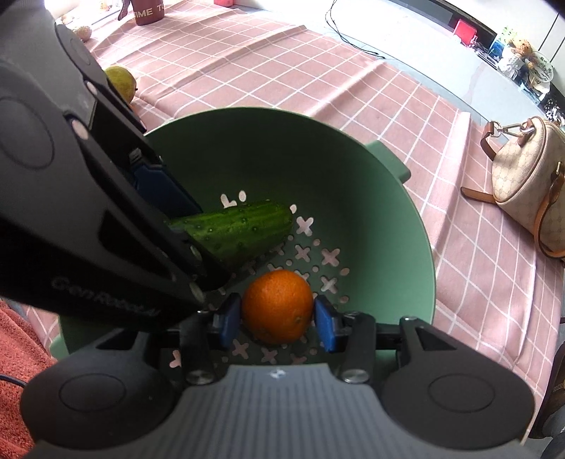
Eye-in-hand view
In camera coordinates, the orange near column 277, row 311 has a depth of 0.134 m.
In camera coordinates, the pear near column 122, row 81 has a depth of 0.220 m.
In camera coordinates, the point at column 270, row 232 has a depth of 0.169 m.
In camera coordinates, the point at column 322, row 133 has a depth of 0.155 m.
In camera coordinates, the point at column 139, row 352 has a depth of 0.061 m.
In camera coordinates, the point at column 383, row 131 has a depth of 0.272 m.
